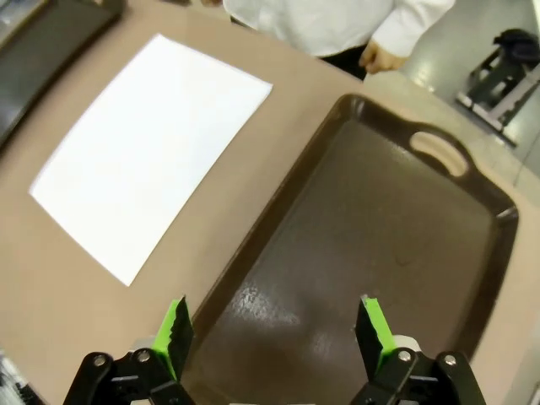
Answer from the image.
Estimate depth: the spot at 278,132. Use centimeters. 35 centimeters
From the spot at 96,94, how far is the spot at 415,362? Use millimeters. 467 millimeters
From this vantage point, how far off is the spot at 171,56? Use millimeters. 385 millimeters
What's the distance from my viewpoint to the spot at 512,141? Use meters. 1.44 meters
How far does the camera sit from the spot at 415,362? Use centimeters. 8 centimeters
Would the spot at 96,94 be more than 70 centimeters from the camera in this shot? no
